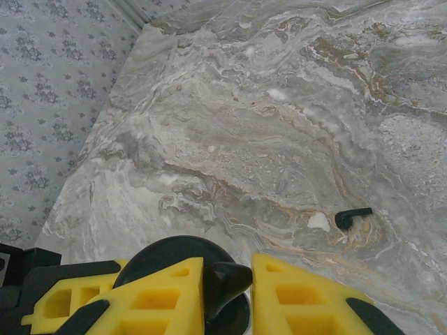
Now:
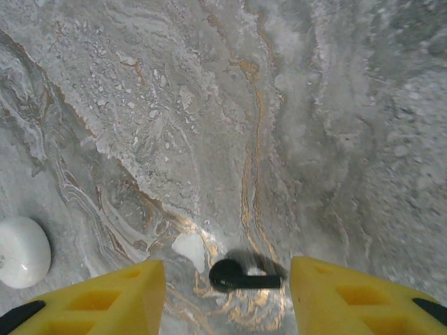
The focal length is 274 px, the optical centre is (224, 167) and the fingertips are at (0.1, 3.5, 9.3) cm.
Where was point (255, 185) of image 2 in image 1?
[341, 177]
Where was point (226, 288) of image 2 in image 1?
[345, 231]
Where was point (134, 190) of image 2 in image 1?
[278, 208]
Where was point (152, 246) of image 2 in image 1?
[295, 232]
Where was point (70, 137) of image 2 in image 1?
[232, 200]
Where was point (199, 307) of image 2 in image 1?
[334, 252]
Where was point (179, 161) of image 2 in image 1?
[300, 184]
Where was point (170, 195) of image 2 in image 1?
[299, 201]
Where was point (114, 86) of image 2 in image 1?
[258, 167]
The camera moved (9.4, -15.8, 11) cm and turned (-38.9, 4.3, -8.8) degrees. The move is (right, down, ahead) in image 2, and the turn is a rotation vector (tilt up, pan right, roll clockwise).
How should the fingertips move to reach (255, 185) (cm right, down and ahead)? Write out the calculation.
Match in image 1: (341, 177)
Lens distortion: small
Without the rotation = (341, 177) rotated by (38.9, -4.3, 8.8) degrees = (352, -11)
Parallax in y = -11 − 185 = -196 px
Pixels from centre = -11 − 167 = -178 px
Depth = (focal length × move down − pixels from centre × move ahead) ÷ parallax = (274 × (-15.8) − (-178) × 11) ÷ (-196) = (-4329.2 − (-1958)) ÷ (-196) = -2371.2 ÷ (-196) = 12.1 cm
Right of the camera = (x − centre x) × depth ÷ focal length = (255 − 224) × 12.1 ÷ 274 = 1.4 cm
Down from the camera = (y − centre y) × depth ÷ focal length = (185 − 167) × 12.1 ÷ 274 = 0.8 cm
Offset = (right, down, depth) − fingertips = (1.4, 0.8, 12.1) − (0.1, 3.5, 9.3) = (1.3, -2.7, 2.8) cm
Between the fingers? no
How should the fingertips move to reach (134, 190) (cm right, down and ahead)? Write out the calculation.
Match in image 1: (278, 208)
Lens distortion: small
Without the rotation = (278, 208) rotated by (38.9, -4.3, 8.8) degrees = (270, 16)
Parallax in y = 16 − 190 = -174 px
Pixels from centre = 16 − 167 = -151 px
Depth = (focal length × move down − pixels from centre × move ahead) ÷ parallax = (274 × (-15.8) − (-151) × 11) ÷ (-174) = (-4329.2 − (-1661)) ÷ (-174) = -2668.2 ÷ (-174) = 15.3 cm
Right of the camera = (x − centre x) × depth ÷ focal length = (134 − 224) × 15.3 ÷ 274 = -5.0 cm
Down from the camera = (y − centre y) × depth ÷ focal length = (190 − 167) × 15.3 ÷ 274 = 1.3 cm
Offset = (right, down, depth) − fingertips = (-5.0, 1.3, 15.3) − (0.1, 3.5, 9.3) = (-5.1, -2.2, 6.0) cm
Between the fingers? no
